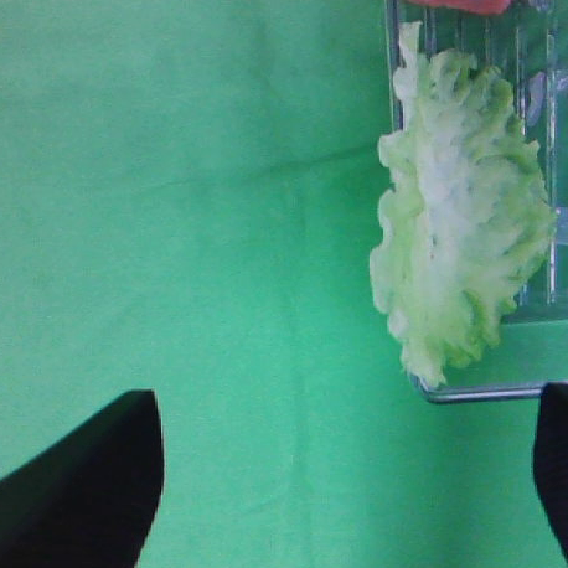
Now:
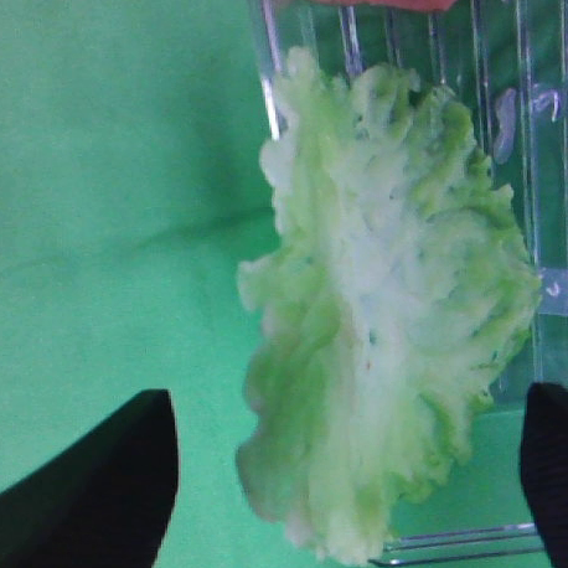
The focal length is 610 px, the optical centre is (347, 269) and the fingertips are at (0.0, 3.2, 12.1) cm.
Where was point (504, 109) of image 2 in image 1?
[535, 87]
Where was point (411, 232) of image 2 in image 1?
[464, 170]
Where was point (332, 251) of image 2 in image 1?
[416, 168]
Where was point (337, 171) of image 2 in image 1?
[419, 117]
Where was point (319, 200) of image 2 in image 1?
[412, 132]
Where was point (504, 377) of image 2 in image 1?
[525, 290]
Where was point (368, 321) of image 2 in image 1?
[433, 227]
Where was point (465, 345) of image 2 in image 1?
[498, 260]
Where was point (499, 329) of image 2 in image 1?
[523, 251]
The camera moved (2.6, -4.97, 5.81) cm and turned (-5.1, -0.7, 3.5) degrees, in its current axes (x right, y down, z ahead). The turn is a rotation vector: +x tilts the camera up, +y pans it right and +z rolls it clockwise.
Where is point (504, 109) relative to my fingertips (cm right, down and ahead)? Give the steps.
In image 1: (535, 87)
Lens distortion: small
Corrected for the turn = (535, 87) rotated by (5.1, 0.7, -3.5) degrees = (536, 13)
Parallax in y = 13 - 109 = -96 px
Pixels from centre = 13 - 269 = -256 px
Depth = (focal length × move down - pixels from centre × move ahead) / parallax = (610 × (-4.97) - (-256) × 5.81) / (-96) = (-3031.7 - (-1487.36)) / (-96) = -1544.34 / (-96) = 16.1 cm
Right of the camera = (x - centre x) × depth / focal length = (504 - 347) × 16.1 / 610 = 4.1 cm
Down from the camera = (y - centre y) × depth / focal length = (109 - 269) × 16.1 / 610 = -4.2 cm
From the fingertips = (right, down, depth) - fingertips = (4.1, -4.2, 16.1) - (0.0, 3.2, 12.1) = (4.1, -7.4, 4.0) cm
Would closing now pinch that exact spot? no
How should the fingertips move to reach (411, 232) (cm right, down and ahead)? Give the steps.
In image 1: (464, 170)
Lens distortion: small
Corrected for the turn = (464, 170) rotated by (5.1, 0.7, -3.5) degrees = (466, 106)
Parallax in y = 106 - 232 = -126 px
Pixels from centre = 106 - 269 = -163 px
Depth = (focal length × move down - pixels from centre × move ahead) / parallax = (610 × (-4.97) - (-163) × 5.81) / (-126) = (-3031.7 - (-947.03)) / (-126) = -2084.67 / (-126) = 16.5 cm
Right of the camera = (x - centre x) × depth / focal length = (411 - 347) × 16.5 / 610 = 1.7 cm
Down from the camera = (y - centre y) × depth / focal length = (232 - 269) × 16.5 / 610 = -1.0 cm
From the fingertips = (right, down, depth) - fingertips = (1.7, -1.0, 16.5) - (0.0, 3.2, 12.1) = (1.7, -4.2, 4.4) cm
Would closing now pinch that exact spot? no
